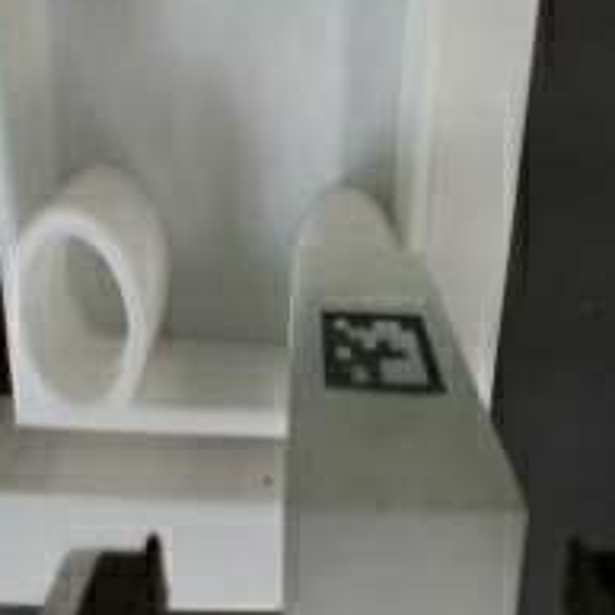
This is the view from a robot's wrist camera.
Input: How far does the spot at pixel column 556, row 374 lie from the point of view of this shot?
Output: The depth is 164 millimetres.
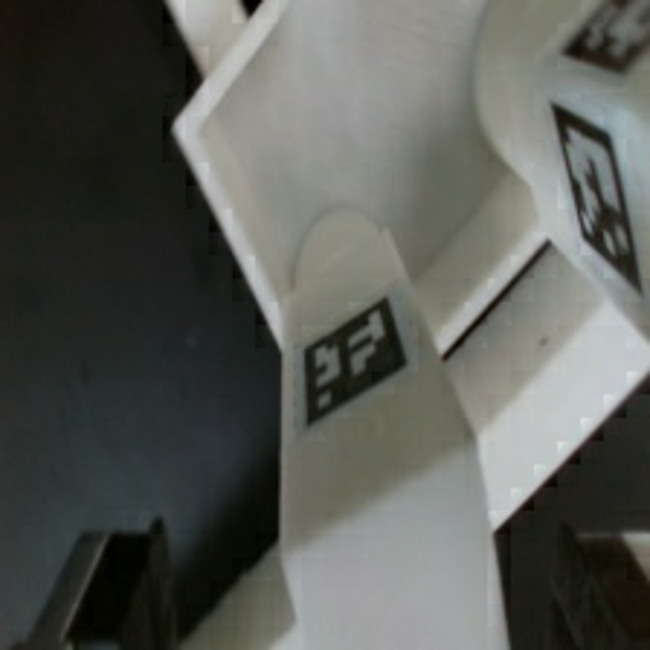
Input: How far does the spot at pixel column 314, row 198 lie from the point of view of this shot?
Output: The depth is 146 millimetres.
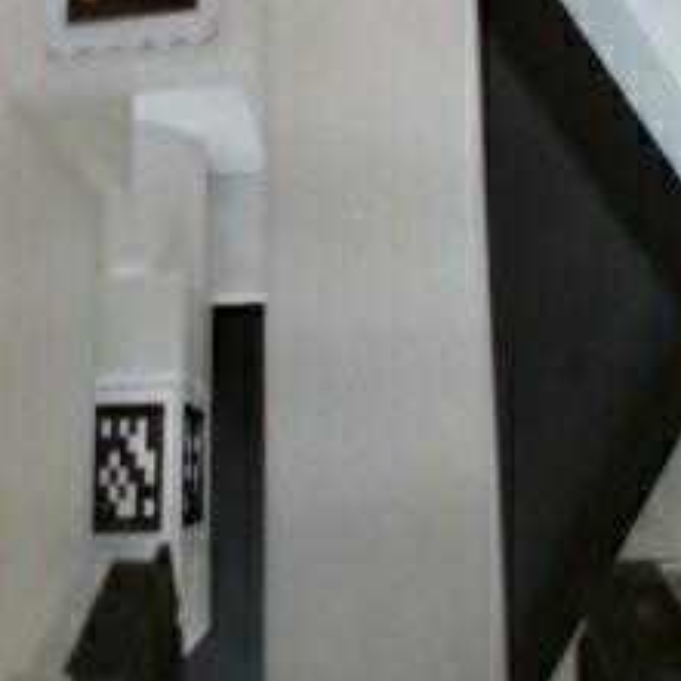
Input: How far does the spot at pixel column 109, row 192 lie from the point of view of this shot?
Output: The depth is 94 millimetres.
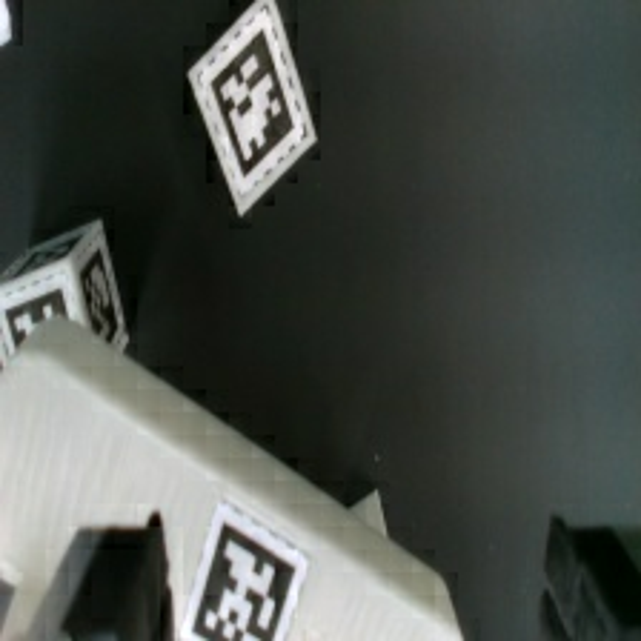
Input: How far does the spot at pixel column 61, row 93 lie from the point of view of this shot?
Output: The depth is 169 millimetres.
